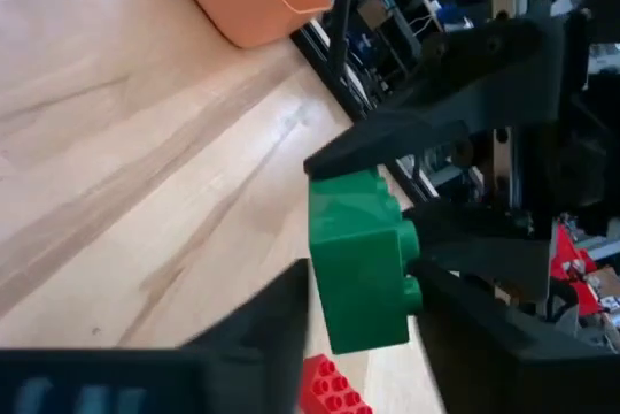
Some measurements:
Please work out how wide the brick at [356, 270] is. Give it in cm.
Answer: 2.7 cm
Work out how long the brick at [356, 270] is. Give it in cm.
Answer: 5.1 cm
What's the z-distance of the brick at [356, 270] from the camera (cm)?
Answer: 9.0 cm
